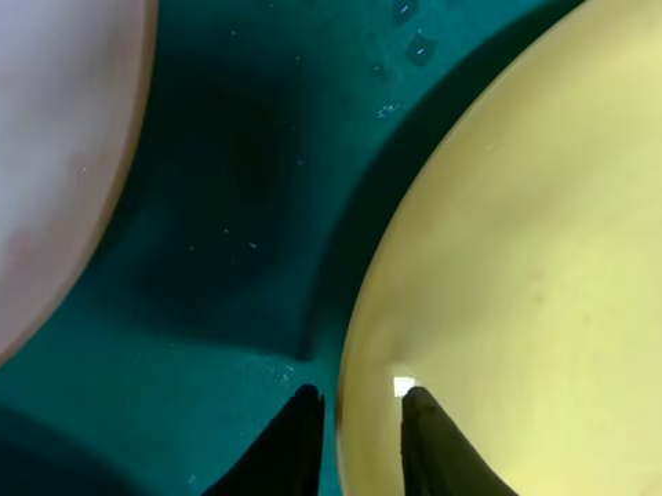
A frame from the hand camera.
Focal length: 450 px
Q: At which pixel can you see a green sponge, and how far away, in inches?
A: There isn't a green sponge in this view.
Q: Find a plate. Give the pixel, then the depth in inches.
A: x=582, y=248, 3.8 inches
